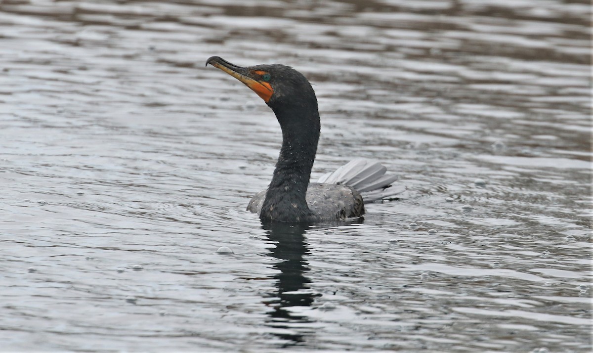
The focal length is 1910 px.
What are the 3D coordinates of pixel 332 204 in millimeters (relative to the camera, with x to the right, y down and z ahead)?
(346, 266, 18156)

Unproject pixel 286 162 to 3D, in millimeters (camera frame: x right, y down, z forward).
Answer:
(-93, -130, 17594)

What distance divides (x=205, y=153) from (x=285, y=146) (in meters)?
5.03

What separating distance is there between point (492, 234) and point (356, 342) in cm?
577

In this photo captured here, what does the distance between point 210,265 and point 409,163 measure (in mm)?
8755

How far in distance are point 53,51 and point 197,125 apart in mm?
9130

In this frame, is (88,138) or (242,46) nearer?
(88,138)

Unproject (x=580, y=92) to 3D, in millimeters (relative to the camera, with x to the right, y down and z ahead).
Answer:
(4774, -1414, 32031)

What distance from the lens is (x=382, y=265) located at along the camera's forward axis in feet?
48.3

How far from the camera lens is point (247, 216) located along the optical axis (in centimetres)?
1772

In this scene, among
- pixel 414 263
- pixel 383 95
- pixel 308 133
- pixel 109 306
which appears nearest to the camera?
pixel 109 306

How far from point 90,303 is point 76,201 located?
18.1 ft

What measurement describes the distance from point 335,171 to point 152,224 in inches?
167

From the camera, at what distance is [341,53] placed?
3597cm

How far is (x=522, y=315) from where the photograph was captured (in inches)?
498

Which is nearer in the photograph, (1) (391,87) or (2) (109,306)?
(2) (109,306)

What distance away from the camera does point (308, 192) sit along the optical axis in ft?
61.2

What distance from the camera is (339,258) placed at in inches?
593

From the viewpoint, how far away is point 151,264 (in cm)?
1420

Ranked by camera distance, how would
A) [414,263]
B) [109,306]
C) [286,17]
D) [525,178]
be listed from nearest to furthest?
[109,306] < [414,263] < [525,178] < [286,17]

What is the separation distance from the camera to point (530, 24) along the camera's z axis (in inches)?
1681

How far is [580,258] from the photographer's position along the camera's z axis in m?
15.6

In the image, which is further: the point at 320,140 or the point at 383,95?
the point at 383,95
